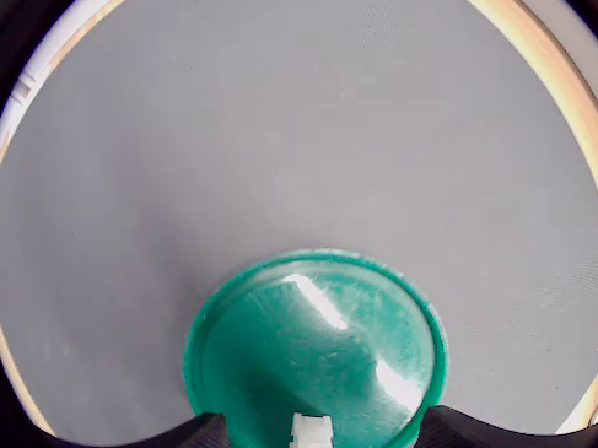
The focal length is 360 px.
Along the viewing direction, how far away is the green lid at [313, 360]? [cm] About 10.0 centimetres.
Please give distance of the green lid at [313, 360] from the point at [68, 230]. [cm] About 10.9 centimetres.
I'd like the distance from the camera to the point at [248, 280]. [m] About 0.100 metres.
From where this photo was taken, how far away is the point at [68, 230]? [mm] About 106 millimetres.
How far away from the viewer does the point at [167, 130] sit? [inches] About 4.3 inches.
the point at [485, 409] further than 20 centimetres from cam No.
